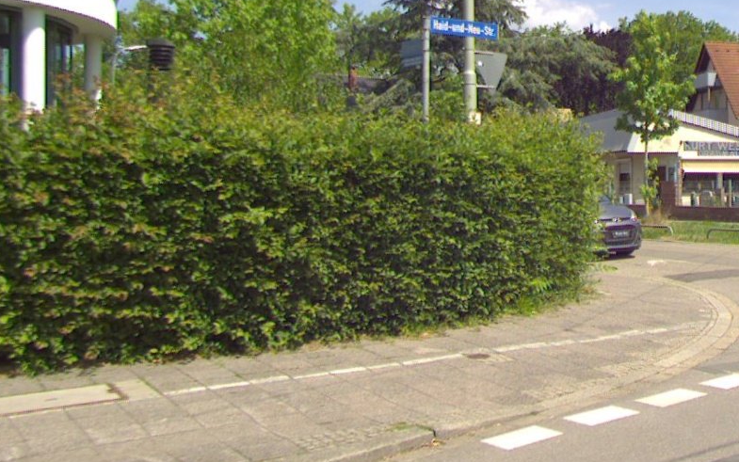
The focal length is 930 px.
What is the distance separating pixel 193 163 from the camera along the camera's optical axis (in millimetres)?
7900

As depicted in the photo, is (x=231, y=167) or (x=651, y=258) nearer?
(x=231, y=167)

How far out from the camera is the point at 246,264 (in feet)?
26.8

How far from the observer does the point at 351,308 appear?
8681 mm

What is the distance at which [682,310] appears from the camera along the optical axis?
32.6ft

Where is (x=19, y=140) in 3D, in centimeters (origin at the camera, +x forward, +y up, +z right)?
(756, 66, -250)

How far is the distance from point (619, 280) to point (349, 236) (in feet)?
19.8

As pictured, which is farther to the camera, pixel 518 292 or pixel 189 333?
pixel 518 292

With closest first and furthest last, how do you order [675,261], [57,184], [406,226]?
[57,184]
[406,226]
[675,261]

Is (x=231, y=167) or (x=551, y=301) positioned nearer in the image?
(x=231, y=167)

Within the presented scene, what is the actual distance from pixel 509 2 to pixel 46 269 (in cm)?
6914

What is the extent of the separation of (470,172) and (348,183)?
123 centimetres

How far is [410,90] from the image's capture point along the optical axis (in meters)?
69.6

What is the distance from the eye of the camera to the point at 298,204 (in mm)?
8313

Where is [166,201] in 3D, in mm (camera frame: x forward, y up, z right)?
(7898, 236, -1548)

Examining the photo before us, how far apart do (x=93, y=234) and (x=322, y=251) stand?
70.3 inches

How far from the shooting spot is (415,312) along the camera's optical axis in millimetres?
8971

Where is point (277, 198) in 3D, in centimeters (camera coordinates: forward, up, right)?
(815, 27, -73)

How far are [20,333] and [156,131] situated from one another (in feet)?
5.77

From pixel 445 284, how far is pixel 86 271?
3204mm

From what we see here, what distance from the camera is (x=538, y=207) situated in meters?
10.1

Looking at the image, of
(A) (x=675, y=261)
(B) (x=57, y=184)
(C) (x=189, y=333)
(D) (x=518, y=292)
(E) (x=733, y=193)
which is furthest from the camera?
(E) (x=733, y=193)

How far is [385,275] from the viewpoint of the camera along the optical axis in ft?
28.6
